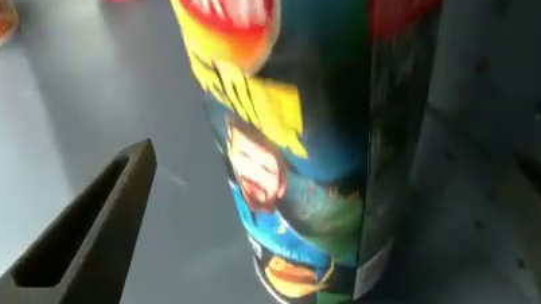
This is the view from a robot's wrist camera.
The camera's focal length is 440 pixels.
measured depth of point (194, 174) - 0.281 metres.
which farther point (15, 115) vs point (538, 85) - Point (15, 115).
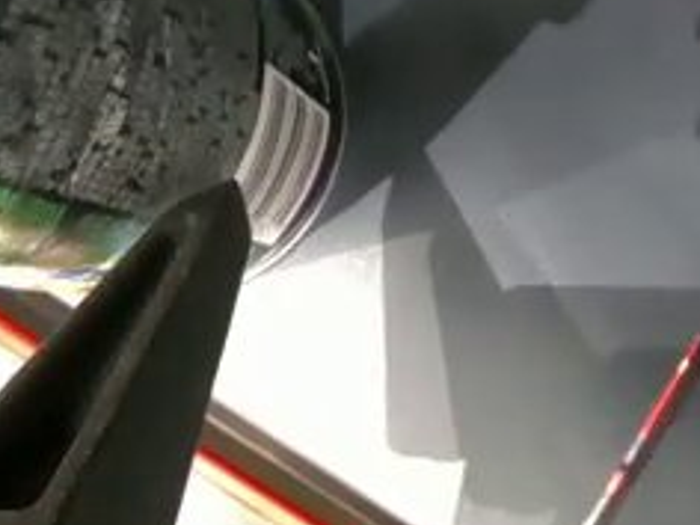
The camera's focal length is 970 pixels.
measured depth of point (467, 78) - 0.193 metres.
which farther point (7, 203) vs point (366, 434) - Point (366, 434).
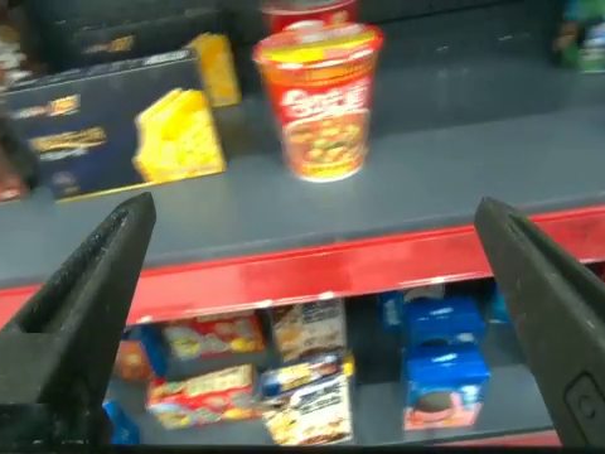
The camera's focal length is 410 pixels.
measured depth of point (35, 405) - 0.062 metres.
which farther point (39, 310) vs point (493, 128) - Point (493, 128).
